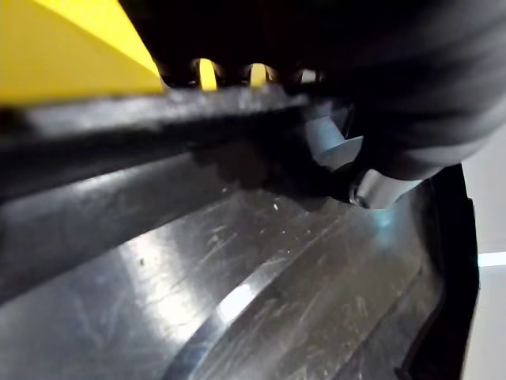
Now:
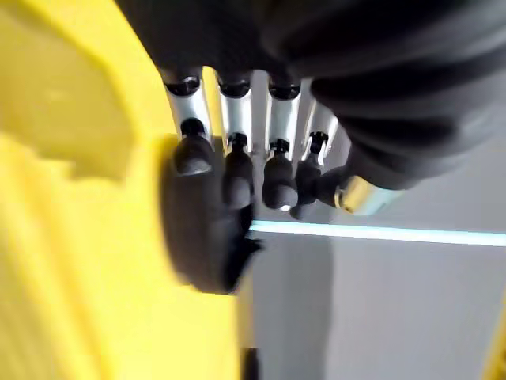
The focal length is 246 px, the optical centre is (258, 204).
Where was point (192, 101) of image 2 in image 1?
moved
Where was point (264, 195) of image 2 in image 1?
moved
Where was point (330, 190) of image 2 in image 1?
on the gripper
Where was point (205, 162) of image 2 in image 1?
moved
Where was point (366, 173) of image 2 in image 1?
on the gripper
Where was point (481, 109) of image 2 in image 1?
moved
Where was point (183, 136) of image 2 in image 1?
moved
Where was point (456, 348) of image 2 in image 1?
out of view
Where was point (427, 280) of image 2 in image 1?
out of view
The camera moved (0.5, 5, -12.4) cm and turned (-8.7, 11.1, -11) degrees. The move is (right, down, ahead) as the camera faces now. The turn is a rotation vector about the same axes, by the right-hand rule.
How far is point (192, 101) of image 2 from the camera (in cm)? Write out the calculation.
Same point in image 1: it moved, so can't triangulate
Depth ≈ 9.1 cm
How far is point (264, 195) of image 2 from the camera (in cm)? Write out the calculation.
Same point in image 1: it moved, so can't triangulate
Depth ≈ 10.1 cm
